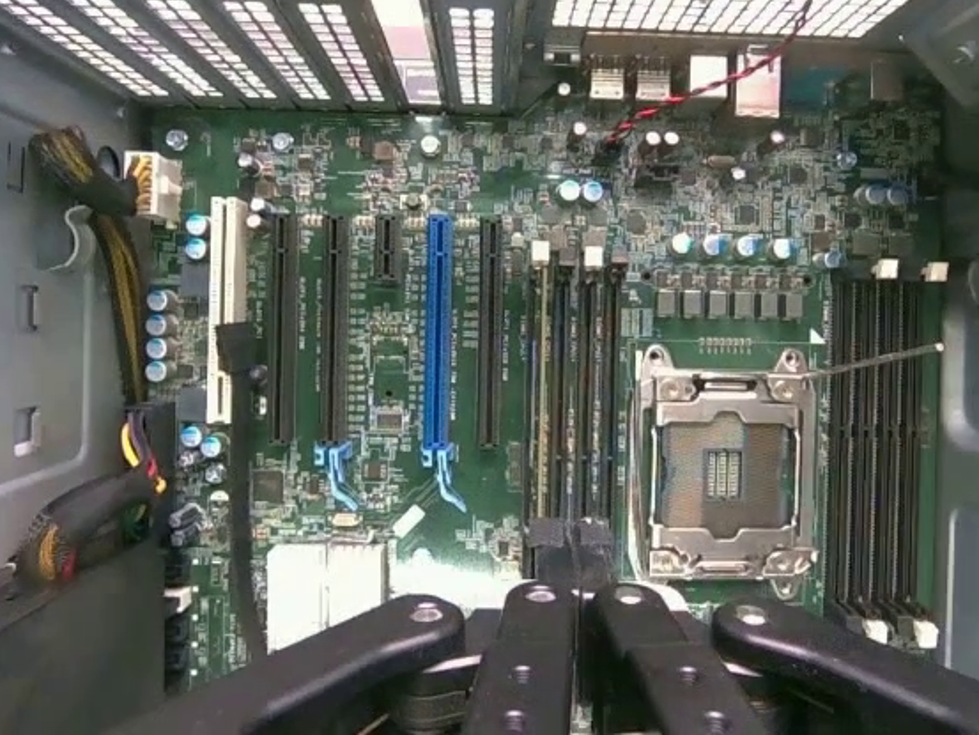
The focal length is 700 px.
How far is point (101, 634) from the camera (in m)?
0.214
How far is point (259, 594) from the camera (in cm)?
27.7
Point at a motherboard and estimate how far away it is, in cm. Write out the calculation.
Location: (524, 319)
Endpoints: (157, 396), (889, 353)
Size in pixels = √((889 − 157)² + (396 − 353)²) = 733 px
Physical size ≈ 29.8 cm
Distance = focal length × physical size / size in pixels = 700 × 29.8 / 733 = 28.5 cm
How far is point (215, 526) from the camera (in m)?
0.278
